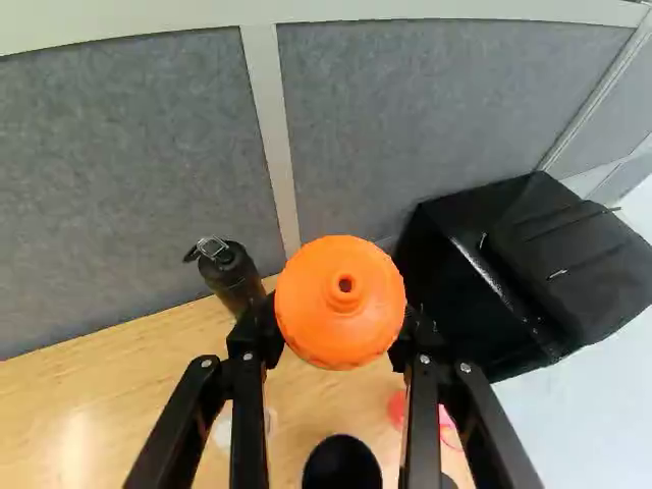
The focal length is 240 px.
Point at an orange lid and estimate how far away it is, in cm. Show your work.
Pixel: (340, 292)
Endpoints: (310, 242), (369, 360)
Apparent size = √((369 − 310)² + (360 − 242)²) = 132 px
Actual size ≈ 6.2 cm
Depth = focal length × actual size ÷ apparent size = 240 × 6.2 ÷ 132 = 11.3 cm
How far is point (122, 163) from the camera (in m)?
0.317
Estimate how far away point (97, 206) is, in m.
0.343
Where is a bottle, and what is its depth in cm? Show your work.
Pixel: (227, 269)
Endpoints: (211, 288), (248, 254)
Apparent size = √((248 − 211)² + (288 − 254)²) = 50 px
Actual size ≈ 7.2 cm
Depth = focal length × actual size ÷ apparent size = 240 × 7.2 ÷ 50 = 34.6 cm
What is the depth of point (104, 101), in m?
0.263
